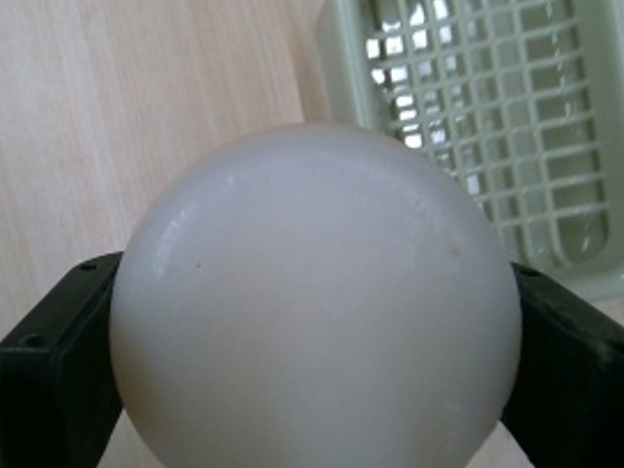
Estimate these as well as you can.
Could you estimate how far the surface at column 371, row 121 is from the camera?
0.153 m.
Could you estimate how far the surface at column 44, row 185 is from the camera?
0.178 m.
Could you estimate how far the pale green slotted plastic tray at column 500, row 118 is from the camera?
0.173 m.
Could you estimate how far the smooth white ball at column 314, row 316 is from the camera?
0.069 m.
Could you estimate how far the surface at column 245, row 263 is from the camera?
0.068 m.
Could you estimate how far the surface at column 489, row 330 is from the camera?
0.074 m.
